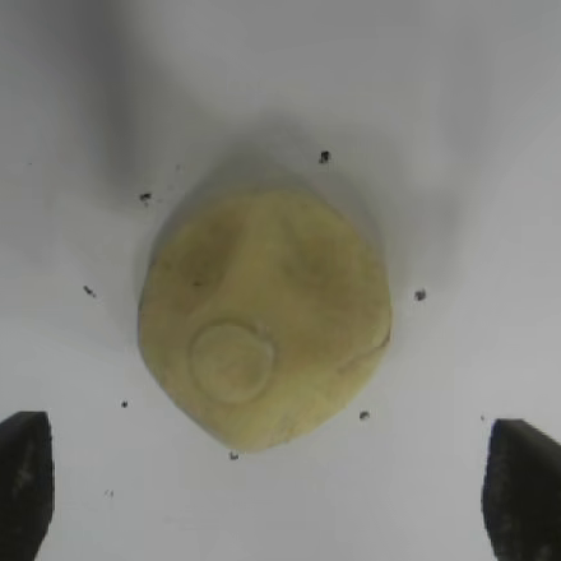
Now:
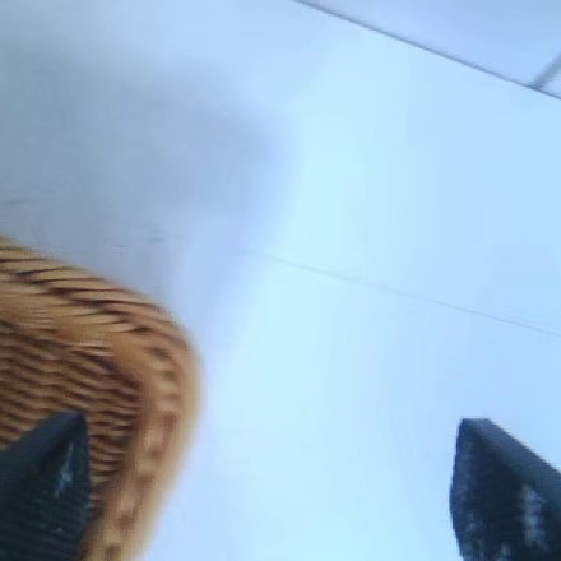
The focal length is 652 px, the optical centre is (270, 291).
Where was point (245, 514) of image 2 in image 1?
out of view
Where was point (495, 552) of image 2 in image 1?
on the gripper
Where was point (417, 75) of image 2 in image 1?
out of view
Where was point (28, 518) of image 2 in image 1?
on the gripper
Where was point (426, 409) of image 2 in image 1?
out of view
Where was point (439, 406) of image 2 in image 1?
out of view
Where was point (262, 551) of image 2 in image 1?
out of view
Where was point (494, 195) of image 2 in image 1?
out of view
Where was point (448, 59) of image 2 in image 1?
out of view
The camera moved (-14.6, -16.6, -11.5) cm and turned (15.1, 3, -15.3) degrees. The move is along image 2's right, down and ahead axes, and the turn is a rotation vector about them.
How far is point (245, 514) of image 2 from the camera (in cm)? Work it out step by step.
Match in image 1: out of view, so can't triangulate
Estimated depth ≈ 29.5 cm
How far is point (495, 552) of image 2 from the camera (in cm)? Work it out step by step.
Match in image 1: it moves with the camera, so can't triangulate
Estimated depth ≈ 10.3 cm
